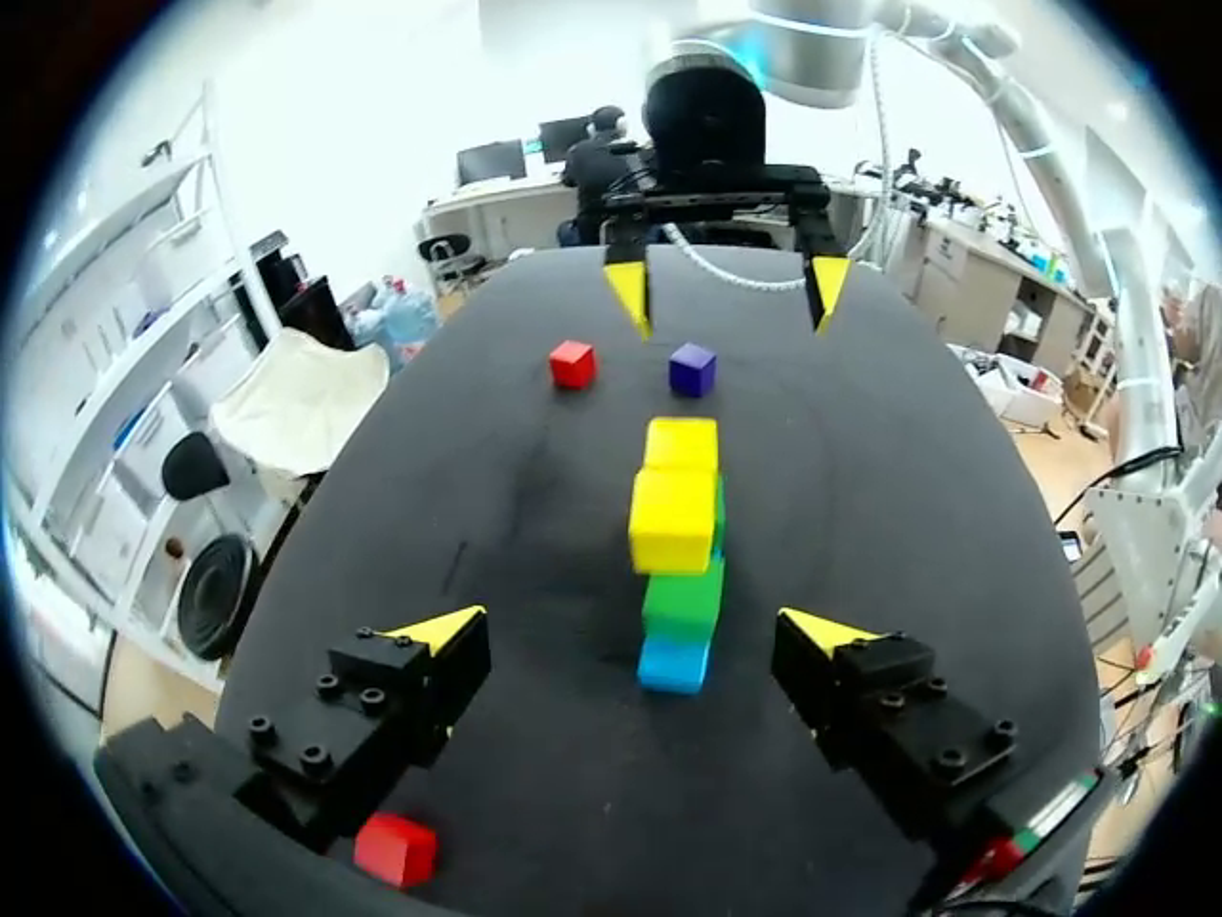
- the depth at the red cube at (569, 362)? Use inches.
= 13.1
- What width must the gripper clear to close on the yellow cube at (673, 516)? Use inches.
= 1.2
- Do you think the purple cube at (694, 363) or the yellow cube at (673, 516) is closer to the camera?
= yellow cube
